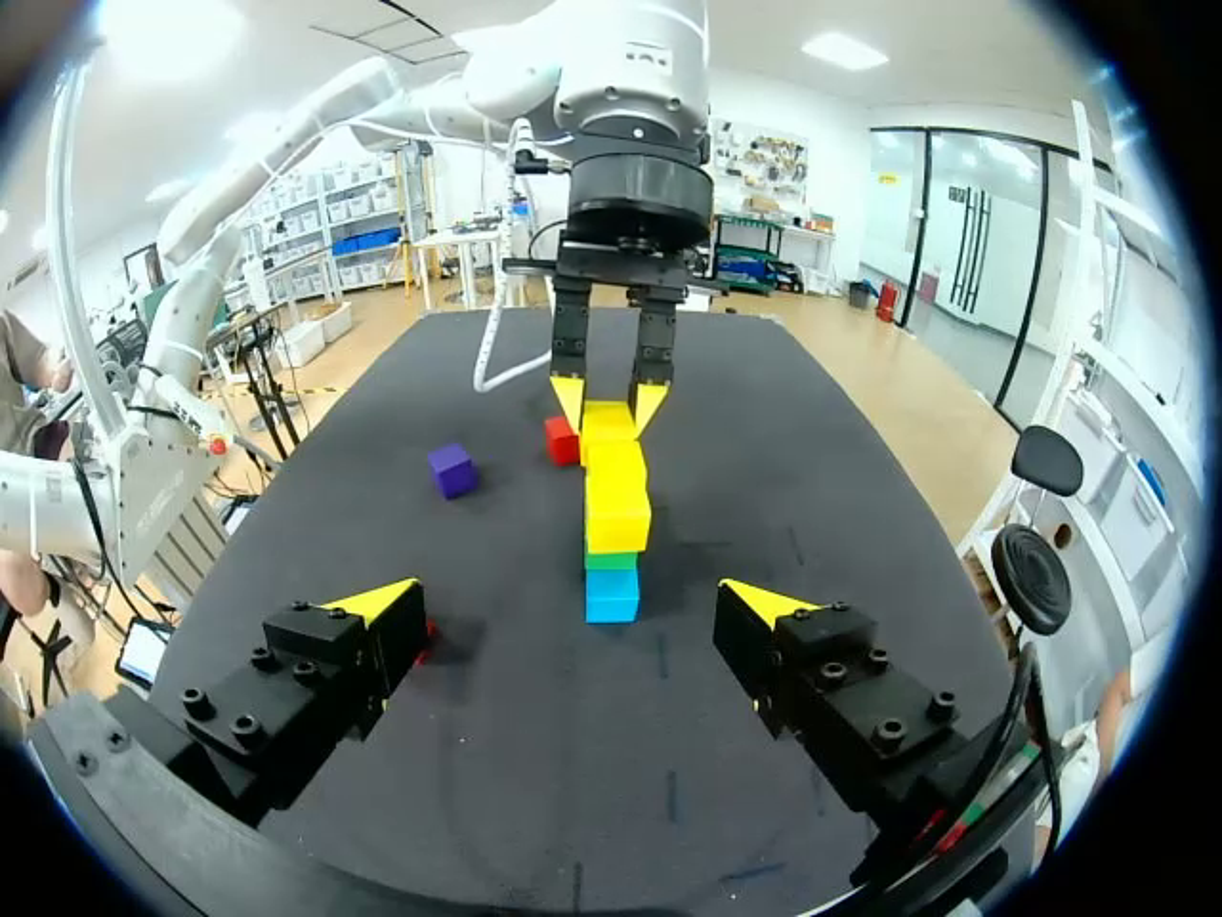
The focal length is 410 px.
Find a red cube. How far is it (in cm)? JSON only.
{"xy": [562, 440], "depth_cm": 34.5}
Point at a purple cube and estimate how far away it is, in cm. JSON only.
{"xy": [451, 467], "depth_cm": 31.0}
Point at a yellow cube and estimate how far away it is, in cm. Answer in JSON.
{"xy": [608, 421], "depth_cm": 25.1}
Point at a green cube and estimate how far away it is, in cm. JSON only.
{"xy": [596, 562], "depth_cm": 22.8}
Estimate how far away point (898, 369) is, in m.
2.320
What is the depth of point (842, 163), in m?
3.038
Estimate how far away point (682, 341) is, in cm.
58.2
